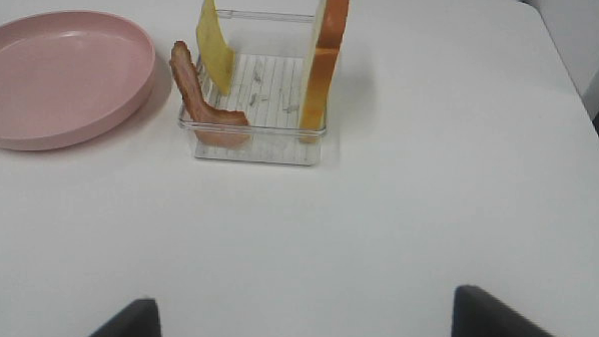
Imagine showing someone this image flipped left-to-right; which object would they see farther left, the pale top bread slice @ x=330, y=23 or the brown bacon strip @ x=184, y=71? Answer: The pale top bread slice
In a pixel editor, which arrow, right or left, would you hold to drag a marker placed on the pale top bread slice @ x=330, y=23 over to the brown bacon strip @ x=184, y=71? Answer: Left
